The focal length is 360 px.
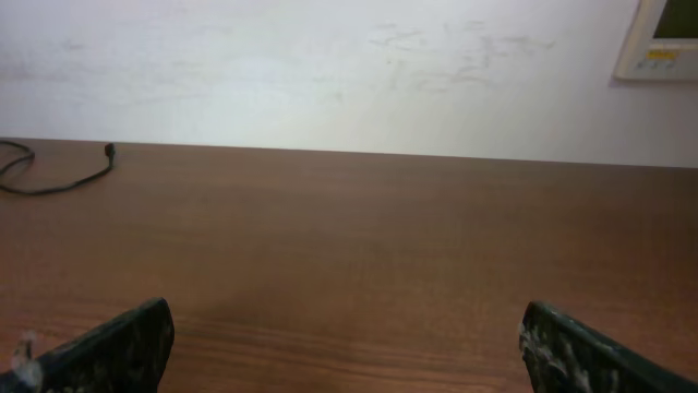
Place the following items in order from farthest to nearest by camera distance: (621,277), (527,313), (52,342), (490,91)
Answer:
(490,91) → (621,277) → (52,342) → (527,313)

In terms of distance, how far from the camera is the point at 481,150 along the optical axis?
1.980 feet

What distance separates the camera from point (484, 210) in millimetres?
469

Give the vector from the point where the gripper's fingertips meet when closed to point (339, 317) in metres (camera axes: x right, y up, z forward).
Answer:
(-0.005, -0.073, 0.218)

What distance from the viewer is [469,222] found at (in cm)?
44.3

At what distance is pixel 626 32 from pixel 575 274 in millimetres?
377

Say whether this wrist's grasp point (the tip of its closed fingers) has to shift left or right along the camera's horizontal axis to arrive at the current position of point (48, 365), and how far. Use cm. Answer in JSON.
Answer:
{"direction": "left", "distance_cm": 5.2}

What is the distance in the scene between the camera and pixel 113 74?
0.61 meters

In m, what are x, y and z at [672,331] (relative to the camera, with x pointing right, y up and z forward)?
(0.278, -0.116, 0.299)

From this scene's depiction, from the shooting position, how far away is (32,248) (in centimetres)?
39.8

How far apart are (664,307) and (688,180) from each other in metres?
0.35

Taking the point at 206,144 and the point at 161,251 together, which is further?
the point at 206,144

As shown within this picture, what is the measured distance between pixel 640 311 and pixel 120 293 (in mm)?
485

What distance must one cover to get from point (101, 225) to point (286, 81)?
0.34 meters

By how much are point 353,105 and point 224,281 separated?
36.2 cm

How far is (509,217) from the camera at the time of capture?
1.488 ft

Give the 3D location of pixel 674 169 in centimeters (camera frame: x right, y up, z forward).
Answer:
(54.2, 4.2, 57.8)

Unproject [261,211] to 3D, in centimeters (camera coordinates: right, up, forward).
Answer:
(-11.2, -2.1, 46.7)

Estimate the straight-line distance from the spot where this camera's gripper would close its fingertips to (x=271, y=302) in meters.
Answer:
0.25

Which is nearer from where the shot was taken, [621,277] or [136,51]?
[621,277]

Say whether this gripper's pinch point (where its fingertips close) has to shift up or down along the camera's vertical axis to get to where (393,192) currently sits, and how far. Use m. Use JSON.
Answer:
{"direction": "up", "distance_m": 0.038}

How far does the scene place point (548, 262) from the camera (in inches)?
14.83

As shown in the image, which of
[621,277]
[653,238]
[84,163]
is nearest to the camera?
[621,277]

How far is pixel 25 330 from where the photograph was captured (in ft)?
0.99

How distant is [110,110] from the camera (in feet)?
2.12

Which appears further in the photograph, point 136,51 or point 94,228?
point 136,51

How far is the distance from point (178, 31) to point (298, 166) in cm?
29.0
